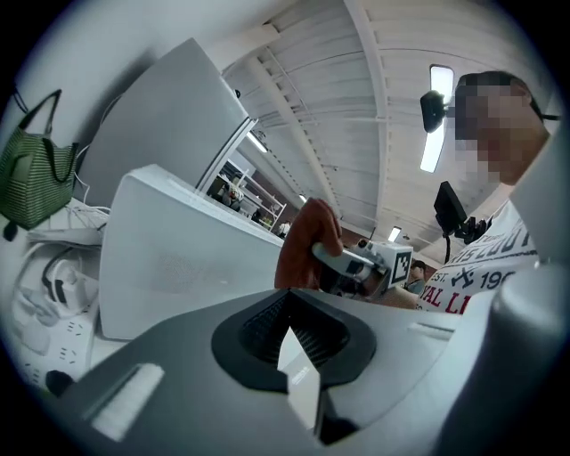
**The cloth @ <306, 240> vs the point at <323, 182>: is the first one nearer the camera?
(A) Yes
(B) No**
A

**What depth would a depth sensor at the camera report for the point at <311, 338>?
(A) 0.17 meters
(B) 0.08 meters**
B

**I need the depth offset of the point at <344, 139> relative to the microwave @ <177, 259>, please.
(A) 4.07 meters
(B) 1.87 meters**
B

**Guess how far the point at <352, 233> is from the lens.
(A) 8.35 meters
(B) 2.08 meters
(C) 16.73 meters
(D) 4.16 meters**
D

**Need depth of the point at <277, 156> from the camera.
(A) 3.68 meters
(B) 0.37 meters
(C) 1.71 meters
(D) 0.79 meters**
A

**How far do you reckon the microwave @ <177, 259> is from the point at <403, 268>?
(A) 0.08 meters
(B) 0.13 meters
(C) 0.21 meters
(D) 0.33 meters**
D

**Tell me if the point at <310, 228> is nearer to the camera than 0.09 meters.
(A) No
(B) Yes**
A

